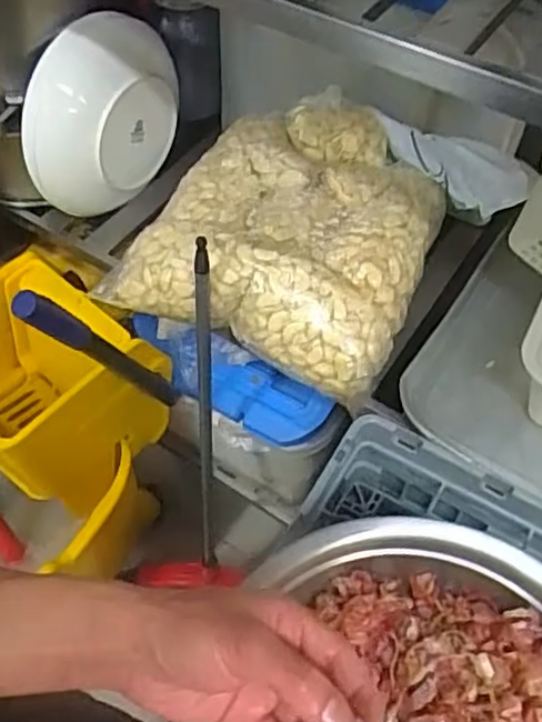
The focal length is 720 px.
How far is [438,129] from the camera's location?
90.8 centimetres

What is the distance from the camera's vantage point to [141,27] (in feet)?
3.045

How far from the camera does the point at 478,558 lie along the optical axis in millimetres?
585

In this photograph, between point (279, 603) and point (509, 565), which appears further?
point (509, 565)

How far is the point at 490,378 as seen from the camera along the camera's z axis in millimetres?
845

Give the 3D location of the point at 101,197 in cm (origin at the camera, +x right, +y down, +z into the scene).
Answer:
(-23.3, -22.6, 97.9)

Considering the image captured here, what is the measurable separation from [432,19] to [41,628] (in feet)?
1.509

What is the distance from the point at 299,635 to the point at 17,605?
14.7 cm

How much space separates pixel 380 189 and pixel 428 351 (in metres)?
0.201

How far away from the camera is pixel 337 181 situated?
2.815 feet

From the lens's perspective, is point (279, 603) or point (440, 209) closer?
point (279, 603)

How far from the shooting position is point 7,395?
108.4cm

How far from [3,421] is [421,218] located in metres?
0.677

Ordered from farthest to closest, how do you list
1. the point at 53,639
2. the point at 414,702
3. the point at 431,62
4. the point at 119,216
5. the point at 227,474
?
the point at 227,474 > the point at 119,216 > the point at 414,702 > the point at 431,62 > the point at 53,639

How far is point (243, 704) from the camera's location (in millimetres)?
390

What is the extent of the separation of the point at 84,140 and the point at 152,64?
13.3cm

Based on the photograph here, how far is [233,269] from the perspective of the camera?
2.582 feet

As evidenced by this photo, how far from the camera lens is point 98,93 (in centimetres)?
90.1

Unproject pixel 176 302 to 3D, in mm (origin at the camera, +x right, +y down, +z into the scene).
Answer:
(-109, -68, 826)

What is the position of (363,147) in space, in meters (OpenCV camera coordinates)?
(0.112, -0.259, 0.868)

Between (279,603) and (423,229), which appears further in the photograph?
(423,229)

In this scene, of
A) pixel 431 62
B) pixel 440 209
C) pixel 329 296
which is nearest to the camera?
pixel 431 62

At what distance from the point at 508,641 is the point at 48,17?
870 millimetres
